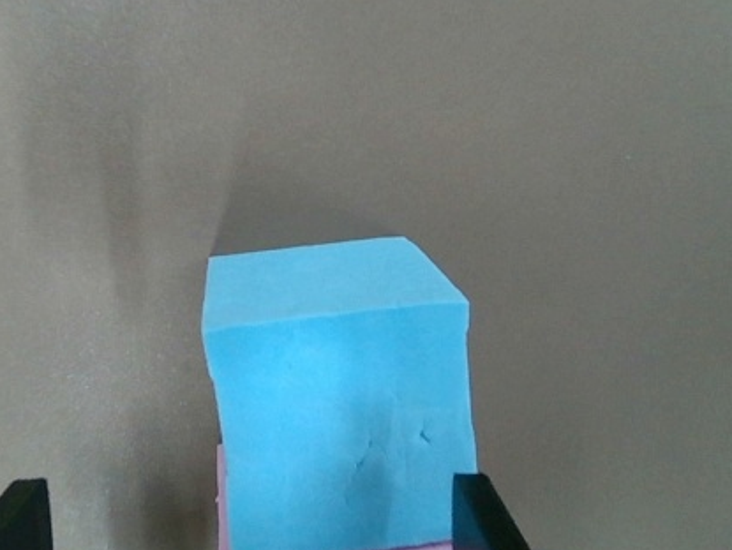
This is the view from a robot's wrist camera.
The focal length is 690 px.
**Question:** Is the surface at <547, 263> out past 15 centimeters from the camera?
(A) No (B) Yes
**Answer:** B

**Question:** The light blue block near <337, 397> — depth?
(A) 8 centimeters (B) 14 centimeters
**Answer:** B

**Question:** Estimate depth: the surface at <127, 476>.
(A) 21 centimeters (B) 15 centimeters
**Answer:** A

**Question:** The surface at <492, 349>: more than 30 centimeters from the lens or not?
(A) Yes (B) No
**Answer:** B

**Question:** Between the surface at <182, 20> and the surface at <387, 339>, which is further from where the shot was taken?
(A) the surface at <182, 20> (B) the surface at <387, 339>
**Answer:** A

